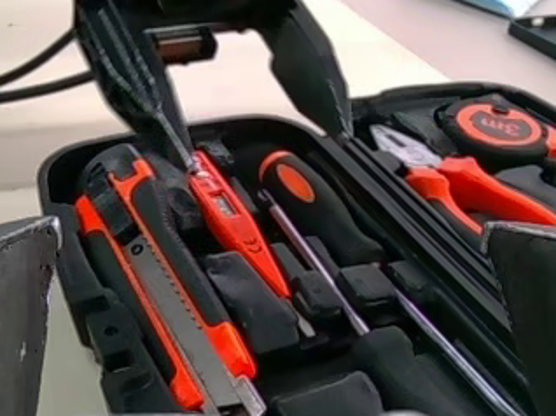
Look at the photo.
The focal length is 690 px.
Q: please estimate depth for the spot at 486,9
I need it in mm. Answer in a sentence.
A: The spot at 486,9 has a depth from the camera of 644 mm.
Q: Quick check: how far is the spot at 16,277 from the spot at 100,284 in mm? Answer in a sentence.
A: The estimated distance from the spot at 100,284 to the spot at 16,277 is 181 mm.
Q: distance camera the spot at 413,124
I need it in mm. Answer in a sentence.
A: From the viewpoint of this photo, the spot at 413,124 is 384 mm away.
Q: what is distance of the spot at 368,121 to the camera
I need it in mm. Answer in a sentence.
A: From the viewpoint of this photo, the spot at 368,121 is 388 mm away.
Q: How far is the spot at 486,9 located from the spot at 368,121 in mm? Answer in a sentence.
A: The distance from the spot at 486,9 to the spot at 368,121 is 320 mm.
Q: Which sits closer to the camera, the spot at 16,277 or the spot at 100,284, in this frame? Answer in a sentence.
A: In the comparison between the spot at 16,277 and the spot at 100,284, the closer to the camera is the spot at 16,277.
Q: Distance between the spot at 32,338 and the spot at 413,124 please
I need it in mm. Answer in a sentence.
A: The distance of the spot at 32,338 from the spot at 413,124 is about 321 mm.
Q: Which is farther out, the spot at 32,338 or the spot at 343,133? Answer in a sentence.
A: In terms of distance to the camera, between the spot at 32,338 and the spot at 343,133 the larger belongs to the spot at 343,133.
